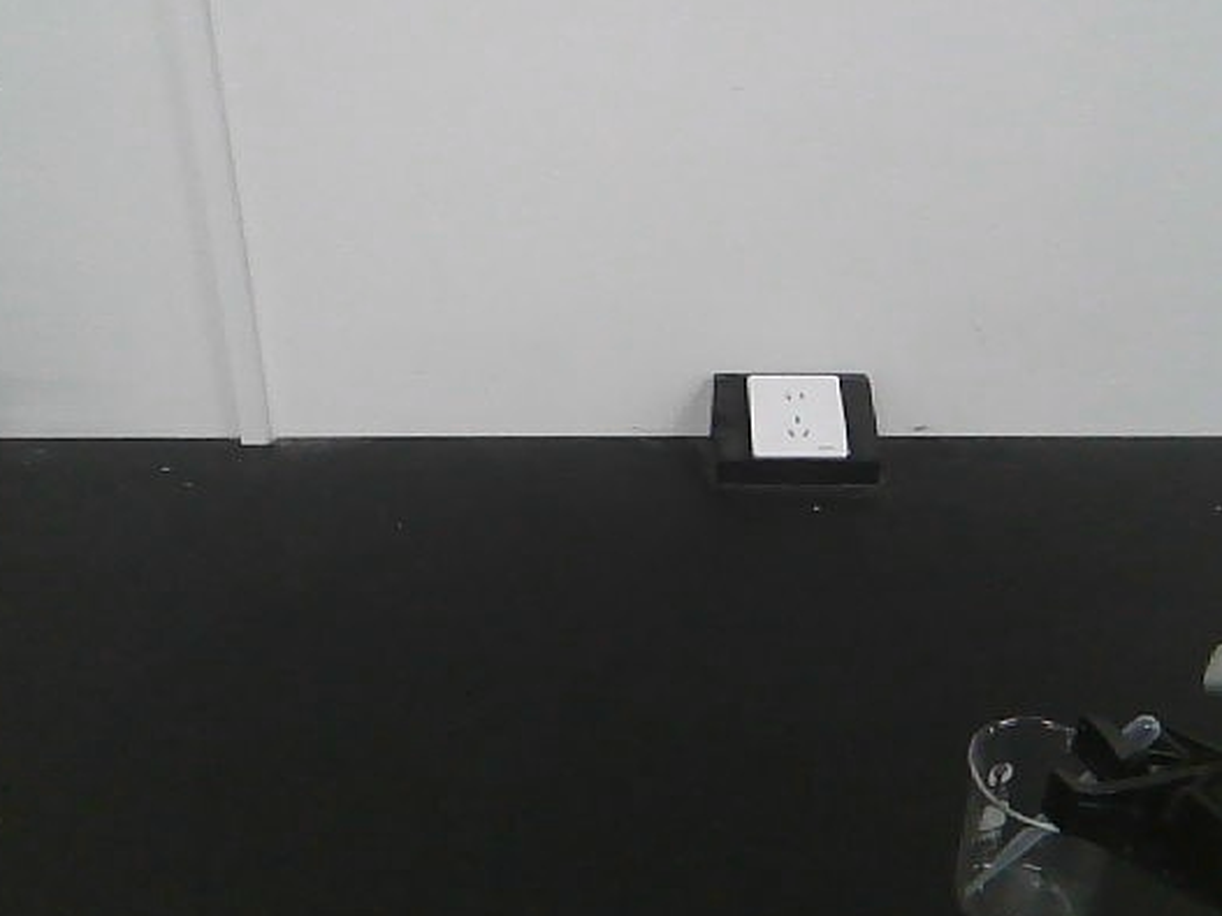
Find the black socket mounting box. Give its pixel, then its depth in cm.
(766, 427), 102.5 cm
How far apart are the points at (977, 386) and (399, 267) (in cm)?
55.2
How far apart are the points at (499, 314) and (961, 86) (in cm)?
45.2
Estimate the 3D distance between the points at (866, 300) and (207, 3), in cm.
62.0
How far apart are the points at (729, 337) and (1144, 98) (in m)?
0.41
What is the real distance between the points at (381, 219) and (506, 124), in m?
0.14
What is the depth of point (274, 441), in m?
1.09
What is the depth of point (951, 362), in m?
1.07
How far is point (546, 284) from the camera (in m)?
1.04
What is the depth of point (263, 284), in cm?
103.7
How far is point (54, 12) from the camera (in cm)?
93.8
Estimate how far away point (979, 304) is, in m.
1.05
